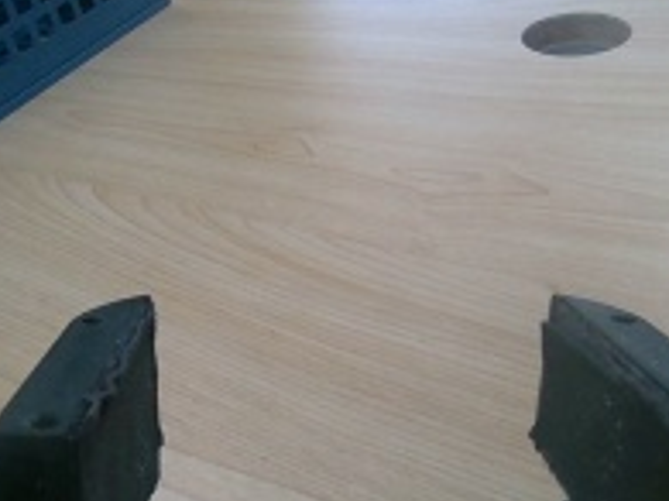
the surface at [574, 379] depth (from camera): 0.091 m
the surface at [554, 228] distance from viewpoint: 0.262 m
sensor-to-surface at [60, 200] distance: 0.328 m
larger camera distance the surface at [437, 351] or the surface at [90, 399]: the surface at [437, 351]
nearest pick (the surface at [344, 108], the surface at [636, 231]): the surface at [636, 231]
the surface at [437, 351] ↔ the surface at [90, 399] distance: 0.161 m
